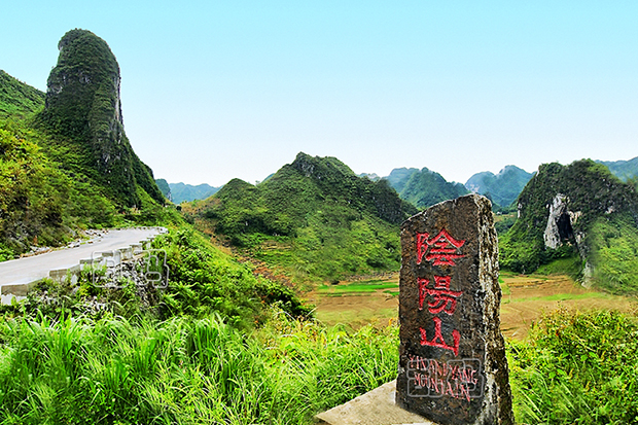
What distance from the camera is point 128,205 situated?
21703mm

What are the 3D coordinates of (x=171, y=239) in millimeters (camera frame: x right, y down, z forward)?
(-2861, 518, 6914)

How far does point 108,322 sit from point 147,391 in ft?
2.47

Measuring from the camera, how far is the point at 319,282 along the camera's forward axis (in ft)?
70.1

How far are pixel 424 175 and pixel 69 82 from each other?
52.9m

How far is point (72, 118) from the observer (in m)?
24.7

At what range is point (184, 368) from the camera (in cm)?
214

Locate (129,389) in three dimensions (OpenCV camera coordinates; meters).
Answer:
(-1.02, 0.95, 1.92)

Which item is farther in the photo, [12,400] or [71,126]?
[71,126]

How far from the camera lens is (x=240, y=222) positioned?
31.6 metres

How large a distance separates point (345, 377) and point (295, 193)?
3717 cm

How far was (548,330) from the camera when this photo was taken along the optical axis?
2934 mm

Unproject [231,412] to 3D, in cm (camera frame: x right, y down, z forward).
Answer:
(-48, 109, 195)

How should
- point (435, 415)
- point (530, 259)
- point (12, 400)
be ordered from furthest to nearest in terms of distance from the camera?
point (530, 259), point (435, 415), point (12, 400)

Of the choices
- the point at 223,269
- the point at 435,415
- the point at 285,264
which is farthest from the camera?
the point at 285,264

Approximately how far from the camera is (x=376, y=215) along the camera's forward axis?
4159 cm

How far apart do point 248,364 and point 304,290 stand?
1666cm

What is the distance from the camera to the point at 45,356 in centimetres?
203

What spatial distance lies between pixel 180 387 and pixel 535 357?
2584mm

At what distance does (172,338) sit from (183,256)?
4077 millimetres

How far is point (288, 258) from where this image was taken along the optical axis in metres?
25.0

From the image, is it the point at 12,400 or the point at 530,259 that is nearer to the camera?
the point at 12,400

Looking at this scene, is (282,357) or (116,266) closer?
(282,357)
